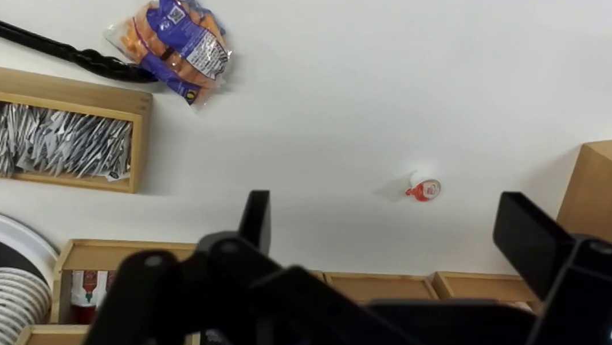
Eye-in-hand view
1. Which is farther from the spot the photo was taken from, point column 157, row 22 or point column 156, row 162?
point column 156, row 162
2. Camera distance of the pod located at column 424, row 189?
530mm
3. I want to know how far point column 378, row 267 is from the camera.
619mm
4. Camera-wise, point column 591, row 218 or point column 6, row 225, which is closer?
point column 6, row 225
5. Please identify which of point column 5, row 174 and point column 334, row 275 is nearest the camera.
point column 5, row 174
